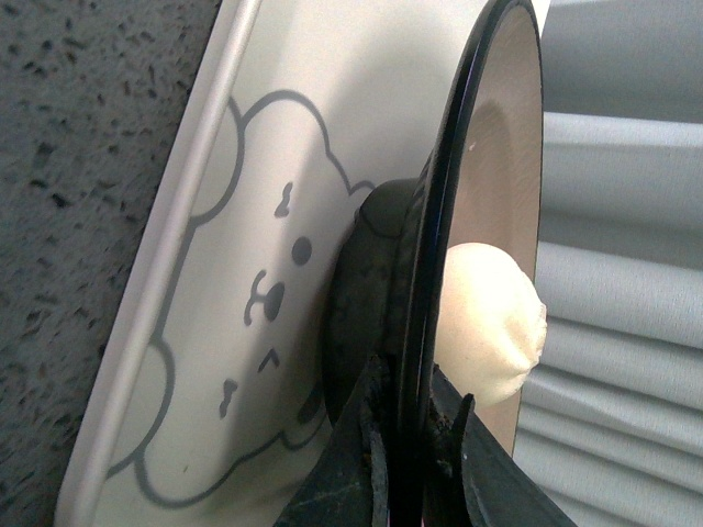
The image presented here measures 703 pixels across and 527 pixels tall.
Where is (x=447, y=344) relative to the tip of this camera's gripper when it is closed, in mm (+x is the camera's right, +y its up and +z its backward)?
(22, -1, -38)

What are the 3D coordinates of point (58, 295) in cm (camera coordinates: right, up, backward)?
(-5.1, -0.5, -7.6)

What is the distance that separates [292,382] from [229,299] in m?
0.050

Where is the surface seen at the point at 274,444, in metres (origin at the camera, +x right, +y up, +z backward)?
(-0.026, -0.058, -0.144)

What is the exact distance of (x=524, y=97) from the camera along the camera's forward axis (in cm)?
18.0

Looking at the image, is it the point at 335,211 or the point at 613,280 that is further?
the point at 613,280

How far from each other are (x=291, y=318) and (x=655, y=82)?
39.3 cm

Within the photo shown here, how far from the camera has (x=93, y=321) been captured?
83 mm

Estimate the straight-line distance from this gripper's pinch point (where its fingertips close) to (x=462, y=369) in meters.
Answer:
0.049

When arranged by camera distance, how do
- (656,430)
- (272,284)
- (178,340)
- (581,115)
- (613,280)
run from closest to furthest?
(178,340), (272,284), (656,430), (613,280), (581,115)

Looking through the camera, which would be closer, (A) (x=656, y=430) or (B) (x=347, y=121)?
(B) (x=347, y=121)

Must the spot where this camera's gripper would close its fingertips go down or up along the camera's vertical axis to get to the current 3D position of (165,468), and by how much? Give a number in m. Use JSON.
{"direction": "down", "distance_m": 0.024}

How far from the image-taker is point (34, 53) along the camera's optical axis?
0.066 meters

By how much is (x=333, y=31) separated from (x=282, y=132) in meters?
0.037

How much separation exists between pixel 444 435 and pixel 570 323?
0.299m

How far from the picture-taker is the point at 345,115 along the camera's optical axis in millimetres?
141

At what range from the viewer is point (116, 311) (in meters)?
0.086

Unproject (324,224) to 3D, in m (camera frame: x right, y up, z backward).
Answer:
(-0.009, 0.015, -0.143)

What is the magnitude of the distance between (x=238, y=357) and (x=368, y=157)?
0.285 ft

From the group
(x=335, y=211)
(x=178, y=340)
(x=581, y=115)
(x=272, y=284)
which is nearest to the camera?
(x=178, y=340)

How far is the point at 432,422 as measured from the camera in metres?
0.074

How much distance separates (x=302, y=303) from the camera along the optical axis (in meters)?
0.142

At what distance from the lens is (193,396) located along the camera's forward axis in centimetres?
10.5

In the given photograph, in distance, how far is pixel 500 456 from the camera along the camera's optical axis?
0.068 meters

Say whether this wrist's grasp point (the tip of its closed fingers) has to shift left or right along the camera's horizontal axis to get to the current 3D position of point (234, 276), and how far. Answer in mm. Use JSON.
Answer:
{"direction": "left", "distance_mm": 37}

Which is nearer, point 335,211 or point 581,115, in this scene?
point 335,211

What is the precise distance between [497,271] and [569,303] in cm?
21.8
